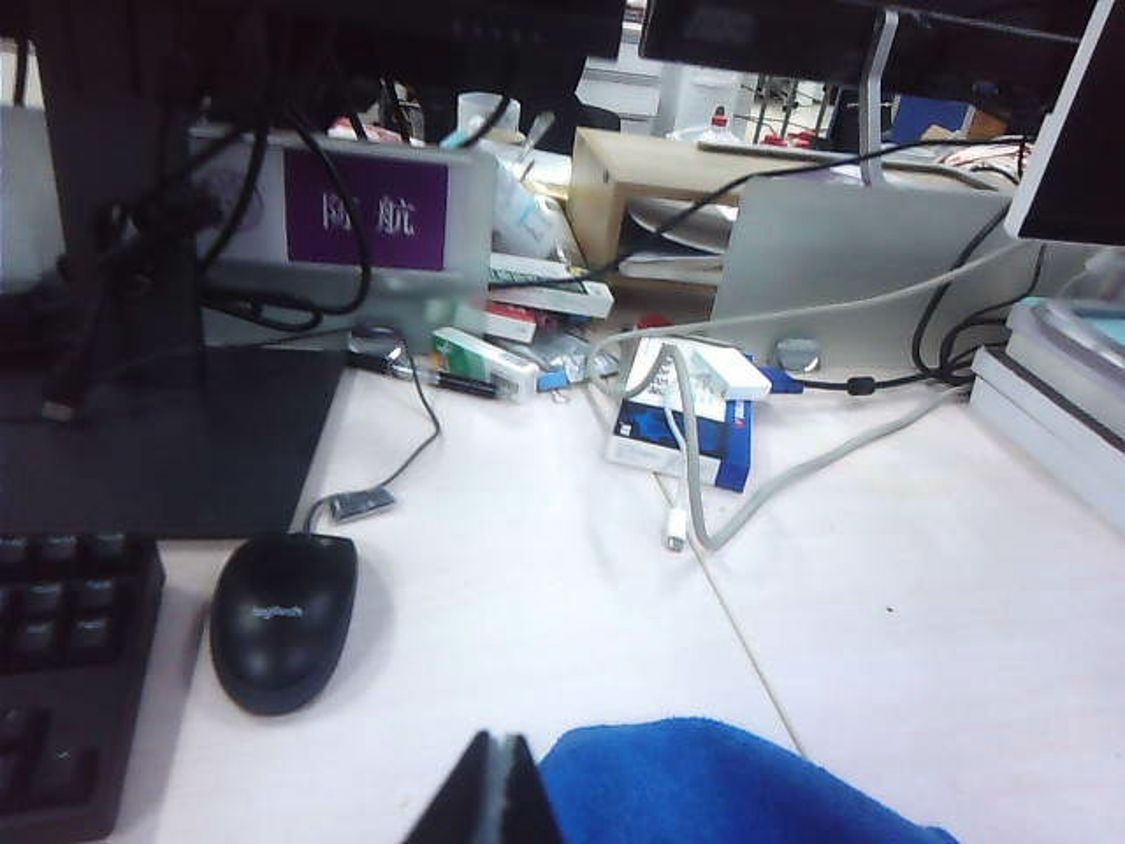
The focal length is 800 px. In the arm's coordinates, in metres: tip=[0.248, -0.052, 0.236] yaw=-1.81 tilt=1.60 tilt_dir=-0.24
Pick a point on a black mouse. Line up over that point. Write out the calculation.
Black mouse: pixel (283, 616)
Going straight down, the gripper lands: below the image
Gap right in the image: about -0.105 m
Gap up in the image: about 0.204 m
Image right, in the arm's axes = (cos(yaw), sin(yaw)) = (cos(-1.81), sin(-1.81)) = (-0.237, -0.972)
Image up, in the arm's axes = (-sin(yaw), cos(yaw)) = (0.972, -0.237)
Move = gap right * image right + gap up * image up = -0.105 * (-0.237, -0.972) + 0.204 * (0.972, -0.237) = (0.223, 0.054) m
Target = tip + move = (0.248, -0.052) + (0.223, 0.054) = (0.471, 0.002) m
Length of the move = sqrt(0.223^2 + 0.054^2) = 0.229 m
Lined up before moving (within 0.02 m)? 0.229 >= 0.02, so no
